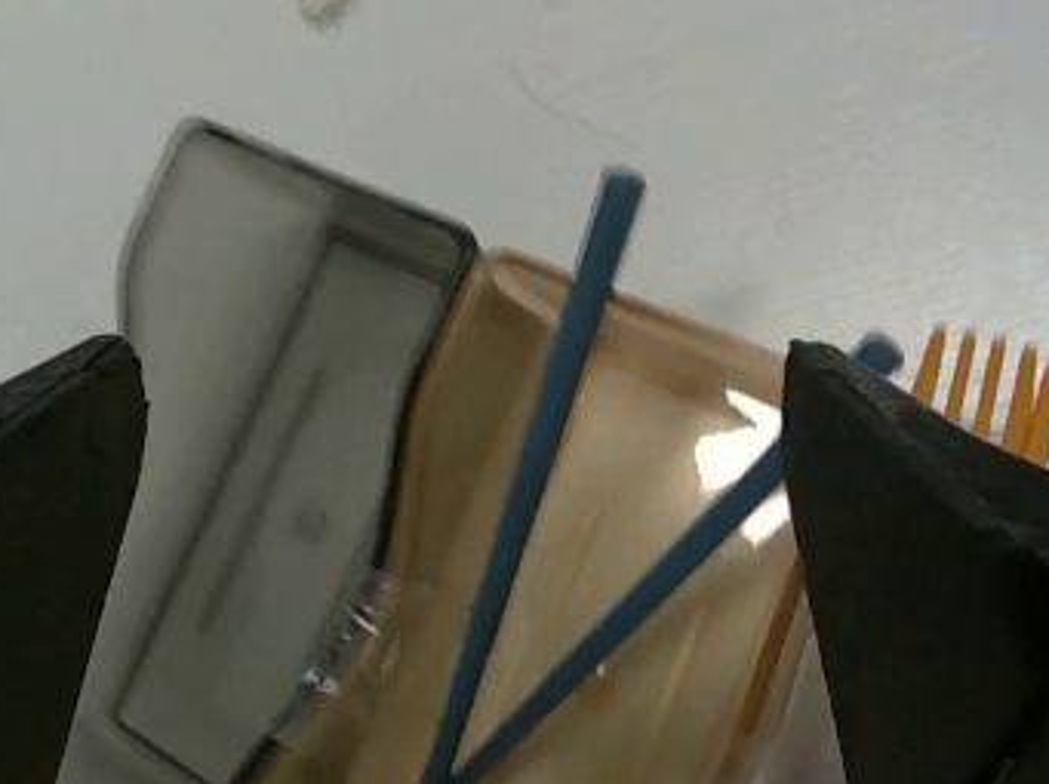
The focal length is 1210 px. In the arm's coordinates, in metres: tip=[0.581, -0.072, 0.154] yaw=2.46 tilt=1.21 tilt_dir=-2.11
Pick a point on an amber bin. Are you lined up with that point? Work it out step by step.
Amber bin: pixel (616, 714)
Spot straight below the gripper: (691, 482)
Offset right in the picture ≈ -0.018 m
Offset up in the picture ≈ -0.051 m
Picture right, in the arm's axes = (cos(yaw), sin(yaw)) = (cos(2.46), sin(2.46)) = (-0.777, 0.630)
Picture up, in the arm's axes = (-sin(yaw), cos(yaw)) = (-0.630, -0.777)
Move = offset right × picture right + offset up × picture up = -0.018 × (-0.777, 0.630) + (-0.051) × (-0.630, -0.777) = (0.046, 0.028) m
New position = tip + move = (0.581, -0.072) + (0.046, 0.028) = (0.627, -0.044) m
Distance to move = √(0.046² + 0.028²) = 0.054 m
Lined up (within 0.02 m)? 0.054 ≥ 0.02, so no
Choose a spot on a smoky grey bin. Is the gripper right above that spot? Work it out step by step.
Smoky grey bin: pixel (250, 499)
Spot straight below the gripper: (691, 482)
Offset right in the picture ≈ -0.115 m
Offset up in the picture ≈ -0.002 m
Picture right, in the arm's axes = (cos(yaw), sin(yaw)) = (cos(2.46), sin(2.46)) = (-0.777, 0.630)
Picture up, in the arm's axes = (-sin(yaw), cos(yaw)) = (-0.630, -0.777)
Move = offset right × picture right + offset up × picture up = -0.115 × (-0.777, 0.630) + (-0.002) × (-0.630, -0.777) = (0.091, -0.071) m
New position = tip + move = (0.581, -0.072) + (0.091, -0.071) = (0.672, -0.143) m
Distance to move = √(0.091² + (-0.071)²) = 0.115 m
Lined up (within 0.02 m)? 0.115 ≥ 0.02, so no
